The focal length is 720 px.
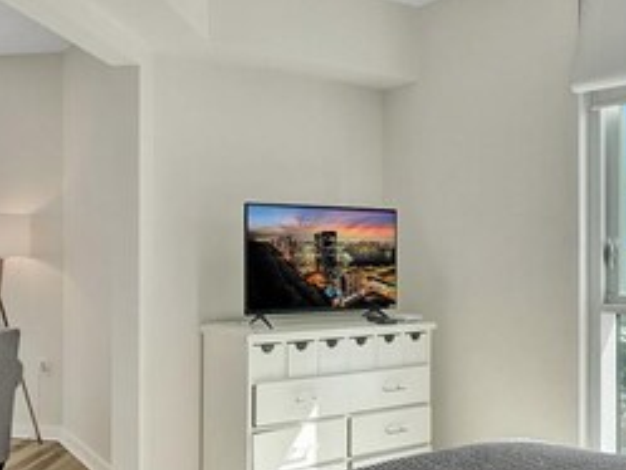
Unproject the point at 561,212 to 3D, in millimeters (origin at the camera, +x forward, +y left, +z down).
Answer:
(3224, -1065, -95)

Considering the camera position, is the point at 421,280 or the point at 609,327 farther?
the point at 421,280

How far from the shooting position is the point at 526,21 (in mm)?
3372

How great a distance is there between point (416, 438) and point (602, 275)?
1168 mm

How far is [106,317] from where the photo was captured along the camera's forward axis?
4012mm

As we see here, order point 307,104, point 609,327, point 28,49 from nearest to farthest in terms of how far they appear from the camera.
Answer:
point 609,327 < point 307,104 < point 28,49

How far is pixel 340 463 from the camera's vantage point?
3.30 metres

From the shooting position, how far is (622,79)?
2953 mm

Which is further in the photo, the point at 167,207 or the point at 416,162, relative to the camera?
the point at 416,162

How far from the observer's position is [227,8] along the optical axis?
3.17m

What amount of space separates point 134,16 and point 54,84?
2204 mm

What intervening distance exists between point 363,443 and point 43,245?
8.21ft

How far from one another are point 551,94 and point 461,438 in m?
1.70

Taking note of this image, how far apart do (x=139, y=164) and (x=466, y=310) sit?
174cm

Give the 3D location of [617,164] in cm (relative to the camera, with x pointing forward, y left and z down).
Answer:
(313, -126, -29)

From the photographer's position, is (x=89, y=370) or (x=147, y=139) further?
(x=89, y=370)

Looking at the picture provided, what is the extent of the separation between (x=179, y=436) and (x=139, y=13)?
189cm

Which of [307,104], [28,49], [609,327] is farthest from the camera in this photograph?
[28,49]

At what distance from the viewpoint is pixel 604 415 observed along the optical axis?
3102 millimetres

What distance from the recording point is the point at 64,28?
2650 millimetres

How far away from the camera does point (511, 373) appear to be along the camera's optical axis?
3409mm

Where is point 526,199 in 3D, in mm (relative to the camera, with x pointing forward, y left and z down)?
(3364, -955, -157)

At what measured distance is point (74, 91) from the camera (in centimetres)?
446
